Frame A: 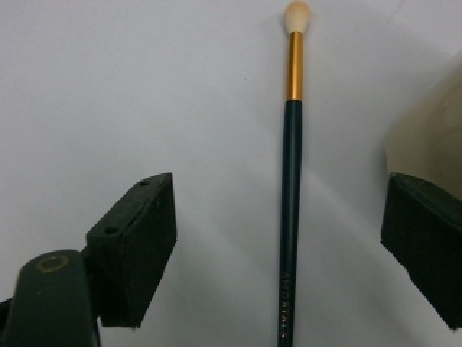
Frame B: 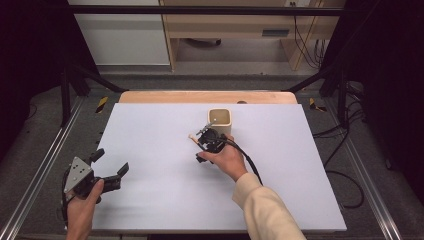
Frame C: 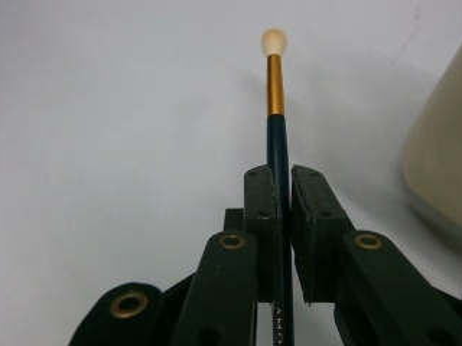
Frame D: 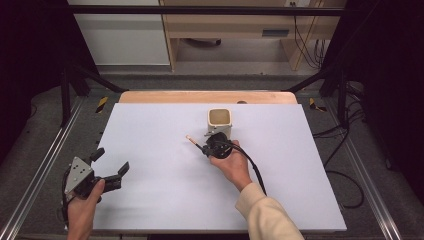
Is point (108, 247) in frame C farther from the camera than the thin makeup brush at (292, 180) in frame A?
Yes

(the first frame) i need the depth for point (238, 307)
5 inches

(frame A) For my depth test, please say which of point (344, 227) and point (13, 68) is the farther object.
Point (13, 68)

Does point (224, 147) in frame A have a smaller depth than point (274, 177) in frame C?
No

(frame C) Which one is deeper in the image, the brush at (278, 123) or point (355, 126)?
Point (355, 126)

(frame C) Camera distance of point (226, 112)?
7 inches

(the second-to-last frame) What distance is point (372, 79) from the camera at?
7 inches

